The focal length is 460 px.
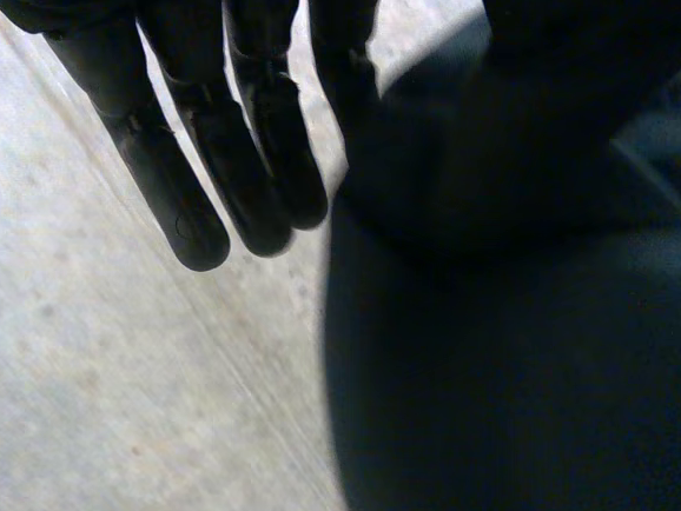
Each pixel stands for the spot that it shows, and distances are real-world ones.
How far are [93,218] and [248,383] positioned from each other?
257mm

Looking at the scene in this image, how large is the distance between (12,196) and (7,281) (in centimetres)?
9.9

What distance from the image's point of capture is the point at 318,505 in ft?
1.619

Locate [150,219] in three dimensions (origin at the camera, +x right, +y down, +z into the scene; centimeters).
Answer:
(-22.4, -4.2, 53.8)

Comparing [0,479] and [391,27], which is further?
[391,27]

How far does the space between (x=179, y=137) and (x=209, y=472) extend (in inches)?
15.88

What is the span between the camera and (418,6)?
0.843 metres

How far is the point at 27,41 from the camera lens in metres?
0.565

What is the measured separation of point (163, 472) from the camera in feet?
1.490

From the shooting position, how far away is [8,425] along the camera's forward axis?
42.3 centimetres

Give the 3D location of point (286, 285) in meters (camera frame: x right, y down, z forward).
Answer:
(-0.066, 0.037, 0.569)

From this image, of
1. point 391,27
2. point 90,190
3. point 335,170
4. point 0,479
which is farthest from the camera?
point 391,27

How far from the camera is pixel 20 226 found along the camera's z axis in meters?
0.487

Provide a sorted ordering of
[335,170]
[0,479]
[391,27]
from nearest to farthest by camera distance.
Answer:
[0,479] → [335,170] → [391,27]

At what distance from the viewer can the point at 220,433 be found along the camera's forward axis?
1.590 feet

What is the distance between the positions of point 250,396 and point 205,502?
0.365 feet

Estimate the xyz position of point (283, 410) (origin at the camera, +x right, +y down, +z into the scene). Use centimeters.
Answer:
(-6.4, 17.4, 51.5)

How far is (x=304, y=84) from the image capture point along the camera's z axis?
690 mm

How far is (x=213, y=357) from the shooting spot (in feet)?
1.672

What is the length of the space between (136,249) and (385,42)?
0.536 m

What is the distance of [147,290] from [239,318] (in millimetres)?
107

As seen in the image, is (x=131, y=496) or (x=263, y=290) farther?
(x=263, y=290)

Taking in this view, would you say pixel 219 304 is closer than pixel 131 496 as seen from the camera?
No
